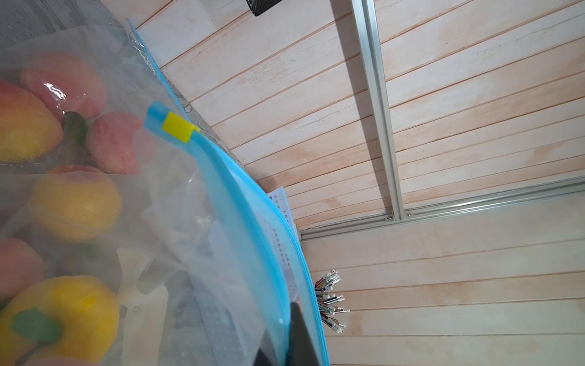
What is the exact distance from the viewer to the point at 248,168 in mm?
633

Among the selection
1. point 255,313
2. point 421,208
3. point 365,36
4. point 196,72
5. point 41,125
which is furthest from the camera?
point 421,208

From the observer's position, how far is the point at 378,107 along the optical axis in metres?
0.463

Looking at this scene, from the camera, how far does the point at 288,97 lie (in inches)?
18.76

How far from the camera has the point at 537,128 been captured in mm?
540

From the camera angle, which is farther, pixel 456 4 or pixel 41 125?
pixel 456 4

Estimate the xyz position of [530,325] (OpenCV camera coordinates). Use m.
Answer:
(0.565, 0.317, 0.558)

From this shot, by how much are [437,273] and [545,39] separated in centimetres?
55.1

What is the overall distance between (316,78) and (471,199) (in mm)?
619

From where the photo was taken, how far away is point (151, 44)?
381 mm

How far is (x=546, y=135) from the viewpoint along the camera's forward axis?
0.555 m

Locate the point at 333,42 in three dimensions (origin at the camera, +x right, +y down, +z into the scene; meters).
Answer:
(0.070, -0.227, 0.397)

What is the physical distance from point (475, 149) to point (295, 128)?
46.2 cm

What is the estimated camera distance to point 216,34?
1.235 ft

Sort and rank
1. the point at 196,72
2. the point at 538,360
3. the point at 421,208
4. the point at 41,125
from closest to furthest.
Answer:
1. the point at 41,125
2. the point at 196,72
3. the point at 538,360
4. the point at 421,208

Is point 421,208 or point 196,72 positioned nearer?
point 196,72

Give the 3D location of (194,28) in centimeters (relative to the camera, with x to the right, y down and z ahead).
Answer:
(-15.9, -23.4, 36.5)

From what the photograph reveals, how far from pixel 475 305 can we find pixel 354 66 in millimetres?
649

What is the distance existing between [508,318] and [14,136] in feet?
3.075

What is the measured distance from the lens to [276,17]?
0.360 m

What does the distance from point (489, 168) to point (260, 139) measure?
62.2cm

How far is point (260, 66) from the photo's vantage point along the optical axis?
0.421 metres

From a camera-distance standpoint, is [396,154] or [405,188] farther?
[405,188]
